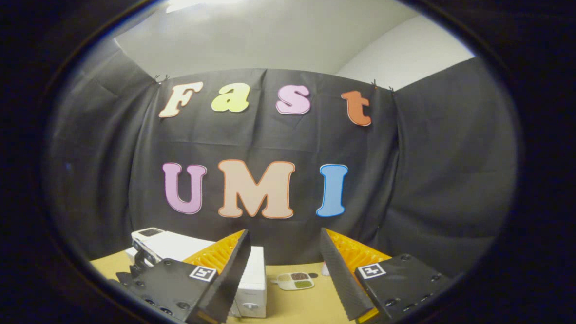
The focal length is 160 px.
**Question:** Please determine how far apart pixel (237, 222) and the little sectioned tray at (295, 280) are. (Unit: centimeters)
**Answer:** 44.0

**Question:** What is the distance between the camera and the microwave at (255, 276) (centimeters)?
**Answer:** 30.8

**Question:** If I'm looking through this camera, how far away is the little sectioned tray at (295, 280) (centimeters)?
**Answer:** 52.0

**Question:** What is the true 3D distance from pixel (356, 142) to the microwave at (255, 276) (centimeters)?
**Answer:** 88.7

